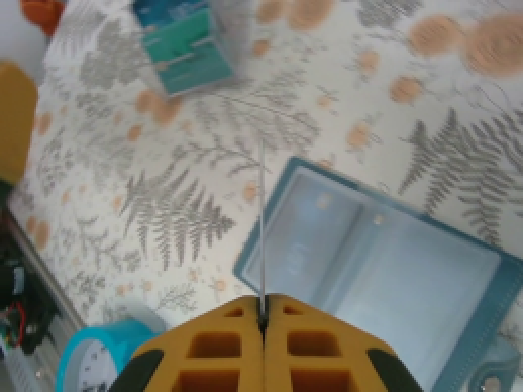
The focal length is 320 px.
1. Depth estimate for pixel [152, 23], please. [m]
Pixel [152, 23] sits about 0.311m away.
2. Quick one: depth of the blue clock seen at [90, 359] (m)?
Roughly 0.295m.
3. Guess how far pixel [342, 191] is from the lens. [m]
About 0.217m from the camera.
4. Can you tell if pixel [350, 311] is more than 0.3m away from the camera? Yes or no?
No
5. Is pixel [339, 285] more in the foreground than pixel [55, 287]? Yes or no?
Yes
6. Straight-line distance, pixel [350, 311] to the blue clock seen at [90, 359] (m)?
0.246m
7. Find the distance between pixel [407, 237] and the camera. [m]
That's 0.192m.
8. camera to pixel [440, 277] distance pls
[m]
I'd say 0.179m.
